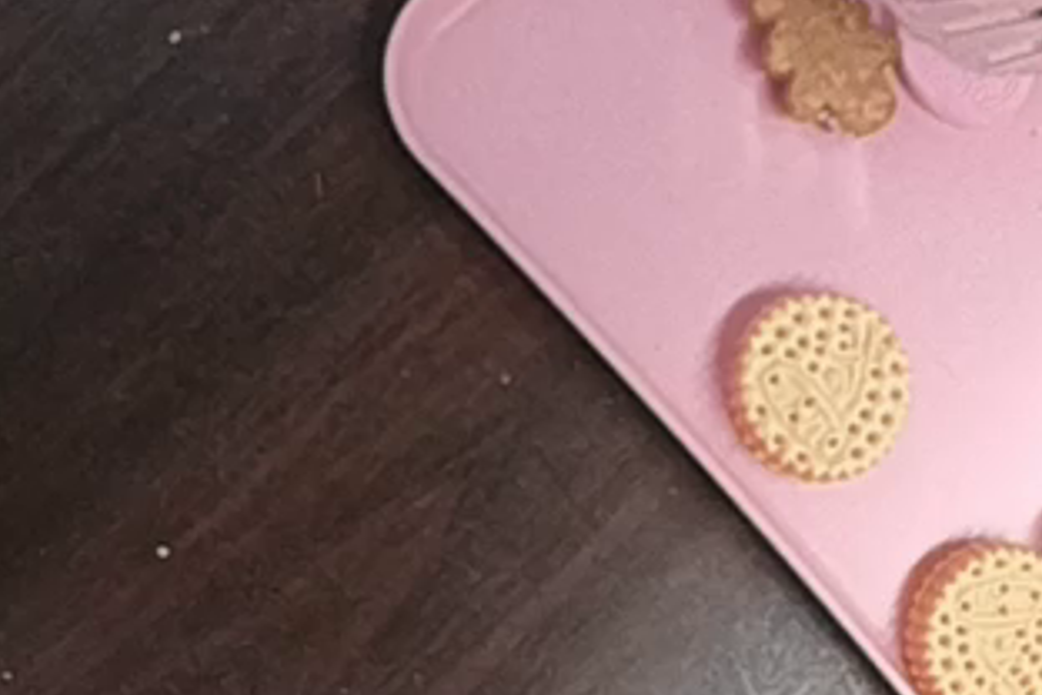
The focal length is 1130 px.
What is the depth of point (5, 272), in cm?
28.0
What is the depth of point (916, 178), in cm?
27.7
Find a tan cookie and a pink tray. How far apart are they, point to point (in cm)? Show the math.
Tan cookie: at (823, 365), depth: about 26.6 cm
Pink tray: at (576, 81), depth: about 27.8 cm
Offset across the image: about 9.5 cm
Depth offset = 27.8 - 26.6 = 1.2 cm
Distance = sqrt(offset across the image^2 + depth offset^2) = sqrt(9.5^2 + 1.2^2) = 9.6 cm
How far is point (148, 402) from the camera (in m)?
0.279
